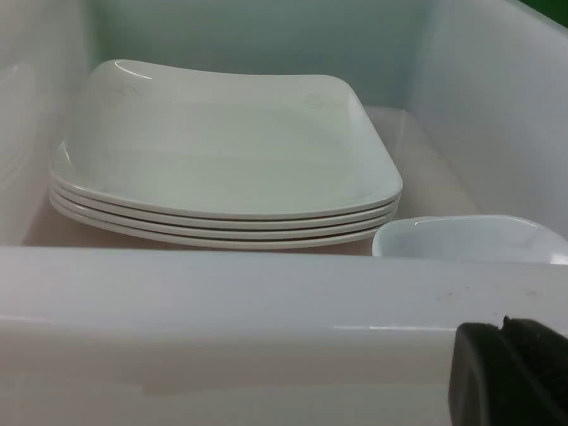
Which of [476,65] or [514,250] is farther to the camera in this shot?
[476,65]

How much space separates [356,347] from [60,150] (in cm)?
29.9

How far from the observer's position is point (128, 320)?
13.7cm

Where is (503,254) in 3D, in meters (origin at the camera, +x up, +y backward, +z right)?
(-0.023, -0.317, 0.122)

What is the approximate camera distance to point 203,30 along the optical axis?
0.572 metres

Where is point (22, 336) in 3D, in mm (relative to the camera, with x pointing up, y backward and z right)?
(-29, -136, -62)

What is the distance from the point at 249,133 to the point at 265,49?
152 mm

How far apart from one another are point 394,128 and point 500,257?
286 millimetres

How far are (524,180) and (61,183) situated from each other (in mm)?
307

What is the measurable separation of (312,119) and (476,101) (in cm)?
13.7

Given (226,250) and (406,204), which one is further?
(406,204)

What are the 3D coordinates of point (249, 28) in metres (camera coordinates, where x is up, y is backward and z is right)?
(0.184, -0.572, -0.035)

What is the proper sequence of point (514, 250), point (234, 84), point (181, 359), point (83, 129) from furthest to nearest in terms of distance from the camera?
point (234, 84) > point (83, 129) > point (514, 250) > point (181, 359)

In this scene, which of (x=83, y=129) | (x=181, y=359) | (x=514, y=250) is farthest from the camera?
(x=83, y=129)

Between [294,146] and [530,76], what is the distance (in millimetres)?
180

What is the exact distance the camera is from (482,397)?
9.7 cm

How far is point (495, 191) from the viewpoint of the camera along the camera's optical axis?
43.3cm

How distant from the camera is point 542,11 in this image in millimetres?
604

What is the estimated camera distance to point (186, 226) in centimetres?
34.2

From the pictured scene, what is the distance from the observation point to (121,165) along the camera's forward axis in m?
0.403

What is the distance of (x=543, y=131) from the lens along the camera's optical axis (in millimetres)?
381

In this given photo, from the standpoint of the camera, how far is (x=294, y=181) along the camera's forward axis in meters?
0.416

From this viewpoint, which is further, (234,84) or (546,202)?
(234,84)
